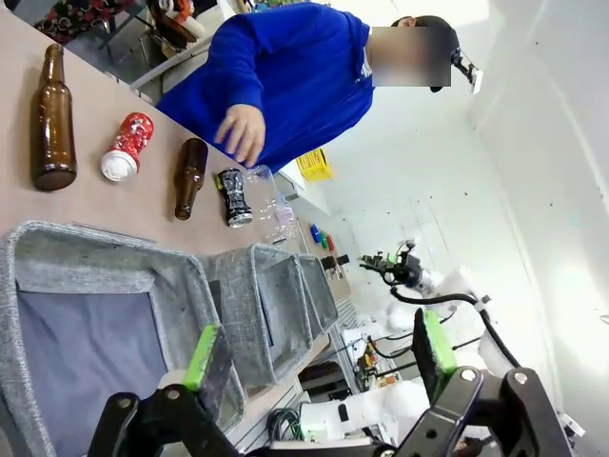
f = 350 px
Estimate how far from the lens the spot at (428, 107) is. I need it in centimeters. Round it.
309 centimeters
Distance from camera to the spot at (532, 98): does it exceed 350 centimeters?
No
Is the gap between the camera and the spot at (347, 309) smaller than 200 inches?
Yes
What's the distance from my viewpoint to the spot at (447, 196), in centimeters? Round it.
343 centimeters
